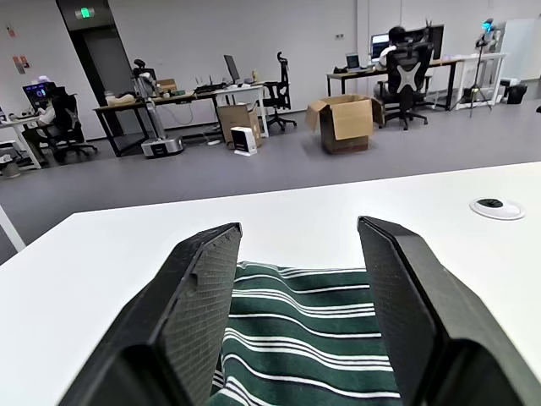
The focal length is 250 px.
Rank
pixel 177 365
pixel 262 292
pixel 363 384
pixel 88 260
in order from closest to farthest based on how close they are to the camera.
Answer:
pixel 177 365 < pixel 363 384 < pixel 262 292 < pixel 88 260

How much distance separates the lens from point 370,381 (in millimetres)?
194

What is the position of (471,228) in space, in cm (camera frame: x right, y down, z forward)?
(25.7, 1.6, 34.6)

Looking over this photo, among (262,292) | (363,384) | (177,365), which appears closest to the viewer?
(177,365)

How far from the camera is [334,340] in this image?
0.741 ft

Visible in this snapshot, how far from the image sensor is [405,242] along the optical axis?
6.9 cm

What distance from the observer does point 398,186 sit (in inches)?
18.73

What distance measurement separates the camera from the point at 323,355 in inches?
8.38

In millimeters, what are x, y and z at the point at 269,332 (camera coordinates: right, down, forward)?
(-10, 106, 234)

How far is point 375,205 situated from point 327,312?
236 millimetres

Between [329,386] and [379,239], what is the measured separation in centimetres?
16.8

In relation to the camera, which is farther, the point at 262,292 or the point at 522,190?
the point at 522,190

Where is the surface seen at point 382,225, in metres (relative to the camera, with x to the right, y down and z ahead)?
(0.033, 0.003, 0.082)

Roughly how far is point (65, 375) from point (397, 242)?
0.309 m

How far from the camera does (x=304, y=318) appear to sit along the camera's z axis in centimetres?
24.7

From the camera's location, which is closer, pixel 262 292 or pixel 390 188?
pixel 262 292

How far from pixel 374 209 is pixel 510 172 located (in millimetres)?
295

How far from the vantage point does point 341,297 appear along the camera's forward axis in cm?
26.5

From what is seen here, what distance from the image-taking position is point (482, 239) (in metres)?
0.325

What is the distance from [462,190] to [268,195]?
341mm

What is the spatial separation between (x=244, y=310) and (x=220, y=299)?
0.187 metres

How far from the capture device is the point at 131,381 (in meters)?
0.051

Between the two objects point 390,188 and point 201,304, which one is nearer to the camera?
point 201,304
